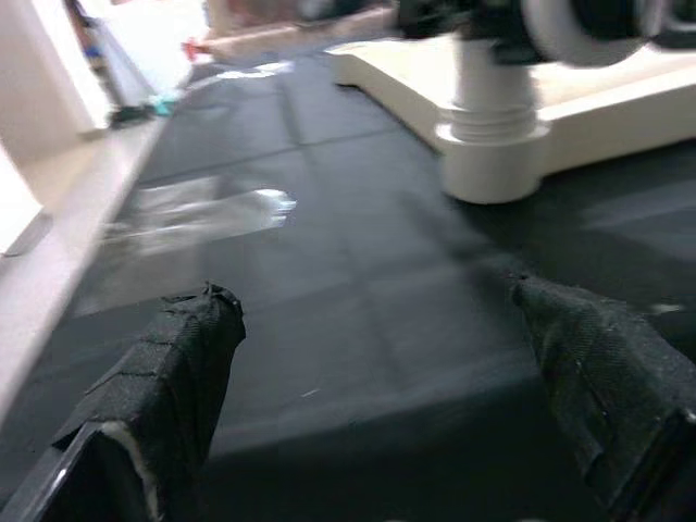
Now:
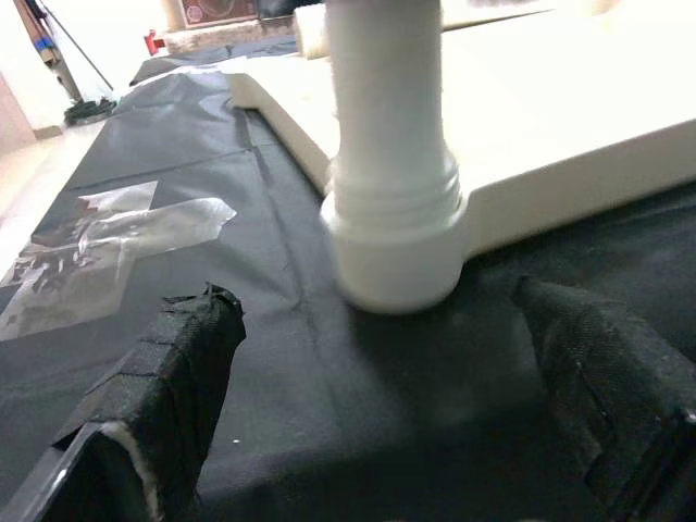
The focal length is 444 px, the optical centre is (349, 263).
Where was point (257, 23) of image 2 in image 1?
[297, 29]
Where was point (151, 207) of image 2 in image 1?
[213, 197]
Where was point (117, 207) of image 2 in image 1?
[182, 197]
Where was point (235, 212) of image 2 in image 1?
[291, 203]
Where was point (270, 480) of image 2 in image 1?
[342, 428]
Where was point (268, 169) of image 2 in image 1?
[319, 164]
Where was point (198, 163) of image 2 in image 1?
[252, 159]
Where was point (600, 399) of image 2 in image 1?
on the gripper
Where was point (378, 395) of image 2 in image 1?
[438, 359]
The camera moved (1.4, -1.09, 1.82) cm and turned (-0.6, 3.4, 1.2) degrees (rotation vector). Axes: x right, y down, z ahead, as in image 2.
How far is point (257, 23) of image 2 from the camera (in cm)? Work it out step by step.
Same point in image 1: (297, 29)
Lens distortion: small
With the camera's turn undone = (297, 29) rotated by (0.6, -3.4, -1.2) degrees = (265, 22)
Shift in x = 265 - 257 = 8 px, too small to triangulate
Depth by eye ≈ 111.7 cm
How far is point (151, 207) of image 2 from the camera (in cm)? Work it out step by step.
Same point in image 1: (213, 197)
Lens distortion: small
With the camera's turn undone = (213, 197) rotated by (0.6, -3.4, -1.2) degrees = (182, 194)
Shift in x = 182 - 151 = 31 px
Pixels from centre = 182 - 349 = -167 px
Depth = (focal length · move right - pixels from centre · move ahead) / shift = (444 · 1.4 - (-167) · 1.82) / 31 = (621.6 - (-303.94)) / 31 = 925.54 / 31 = 29.9 cm
